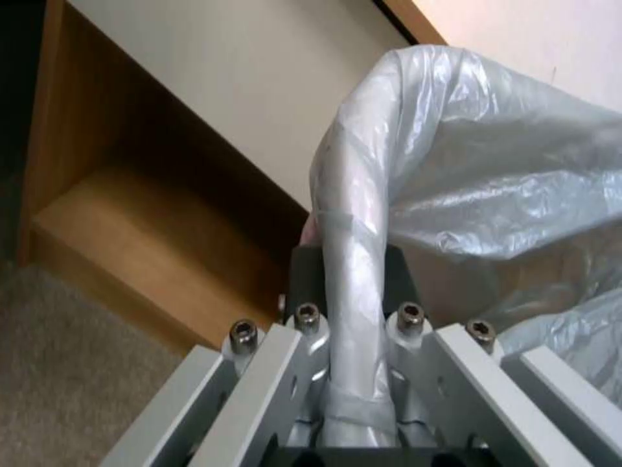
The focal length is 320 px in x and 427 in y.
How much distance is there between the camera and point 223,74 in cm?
26.3

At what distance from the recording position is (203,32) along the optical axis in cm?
25.1

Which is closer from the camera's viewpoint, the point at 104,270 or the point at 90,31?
the point at 90,31

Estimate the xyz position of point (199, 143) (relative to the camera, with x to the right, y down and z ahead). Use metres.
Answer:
(-0.214, -0.128, 0.598)

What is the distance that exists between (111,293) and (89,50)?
22.0 cm

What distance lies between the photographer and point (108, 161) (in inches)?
18.29

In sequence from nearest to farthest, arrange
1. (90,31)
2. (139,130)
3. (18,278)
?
1. (90,31)
2. (18,278)
3. (139,130)

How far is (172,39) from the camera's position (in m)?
0.256

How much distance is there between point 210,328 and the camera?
429 mm

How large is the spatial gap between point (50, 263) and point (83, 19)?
240 mm

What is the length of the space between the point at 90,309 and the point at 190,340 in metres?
0.134

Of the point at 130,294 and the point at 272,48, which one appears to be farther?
the point at 130,294

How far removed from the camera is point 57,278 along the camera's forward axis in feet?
1.329

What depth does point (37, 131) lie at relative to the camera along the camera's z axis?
1.029 feet

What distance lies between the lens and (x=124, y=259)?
405mm

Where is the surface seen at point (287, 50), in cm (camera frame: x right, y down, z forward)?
(-1.9, -10.9, 25.0)

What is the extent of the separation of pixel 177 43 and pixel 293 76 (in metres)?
0.097

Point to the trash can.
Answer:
(492,285)
